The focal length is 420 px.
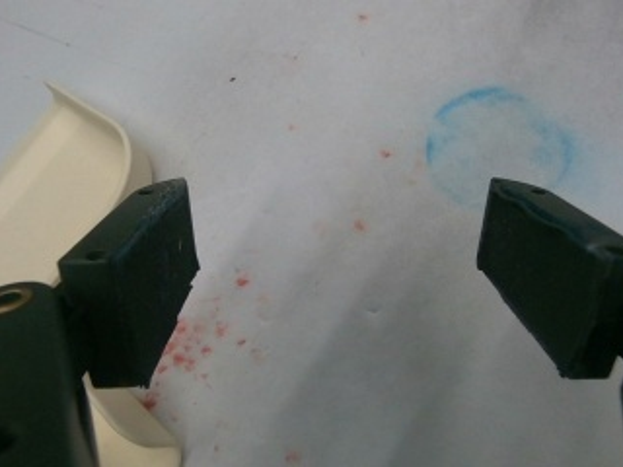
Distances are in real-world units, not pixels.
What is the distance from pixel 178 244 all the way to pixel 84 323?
0.03 meters

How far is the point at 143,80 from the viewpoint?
21.1 centimetres

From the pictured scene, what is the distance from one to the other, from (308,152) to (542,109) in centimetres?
8.4

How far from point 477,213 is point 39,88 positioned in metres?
0.24

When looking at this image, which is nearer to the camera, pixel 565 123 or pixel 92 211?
pixel 565 123

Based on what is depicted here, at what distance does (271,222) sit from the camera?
0.515 feet

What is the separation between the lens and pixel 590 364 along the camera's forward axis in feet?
0.25

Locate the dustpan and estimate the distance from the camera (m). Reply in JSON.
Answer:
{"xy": [10, 213], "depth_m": 0.198}

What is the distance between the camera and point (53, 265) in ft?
0.58

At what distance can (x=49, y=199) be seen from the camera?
0.19 m

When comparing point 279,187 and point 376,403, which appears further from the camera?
point 279,187

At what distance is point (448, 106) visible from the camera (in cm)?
15.4

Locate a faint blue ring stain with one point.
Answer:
(499, 146)

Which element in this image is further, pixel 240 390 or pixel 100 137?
pixel 100 137

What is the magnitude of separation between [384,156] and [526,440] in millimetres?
98

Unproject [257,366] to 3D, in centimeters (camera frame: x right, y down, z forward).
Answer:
(-1.7, 4.3, 13.8)

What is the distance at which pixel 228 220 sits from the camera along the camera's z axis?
0.16m

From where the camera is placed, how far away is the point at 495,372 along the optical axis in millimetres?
117

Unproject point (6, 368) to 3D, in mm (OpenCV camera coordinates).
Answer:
(-42, 19, 58)
